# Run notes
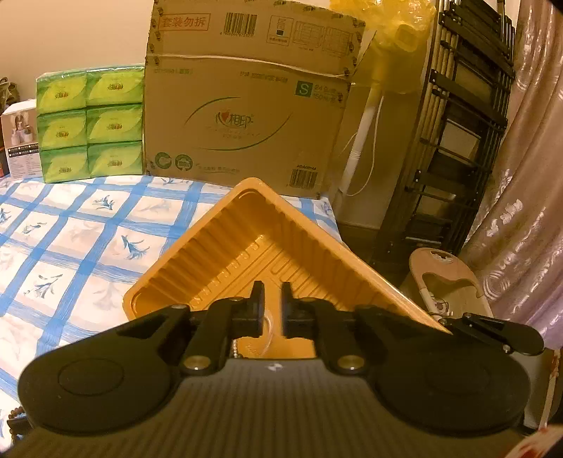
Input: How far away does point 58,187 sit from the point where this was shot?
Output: 42.3 centimeters
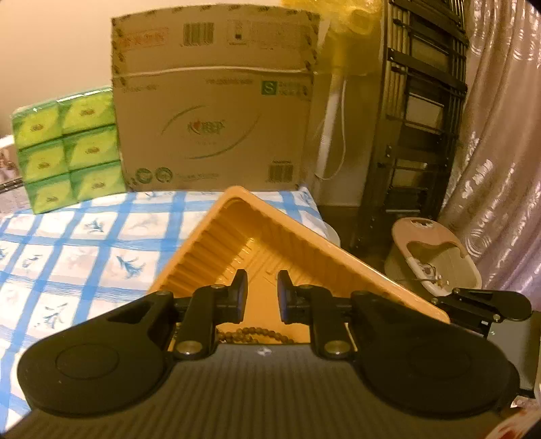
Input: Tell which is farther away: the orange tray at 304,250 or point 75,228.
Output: point 75,228
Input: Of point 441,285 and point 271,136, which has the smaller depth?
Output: point 271,136
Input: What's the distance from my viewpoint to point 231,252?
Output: 30.6 centimeters
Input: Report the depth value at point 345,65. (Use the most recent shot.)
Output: 66.5 centimeters
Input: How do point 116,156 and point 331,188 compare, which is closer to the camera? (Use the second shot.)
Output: point 116,156
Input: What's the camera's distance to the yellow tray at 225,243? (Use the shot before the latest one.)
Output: 29.5 centimeters
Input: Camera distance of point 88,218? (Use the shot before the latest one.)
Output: 38.6 centimeters
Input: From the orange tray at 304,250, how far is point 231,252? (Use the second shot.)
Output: 10.2 centimeters
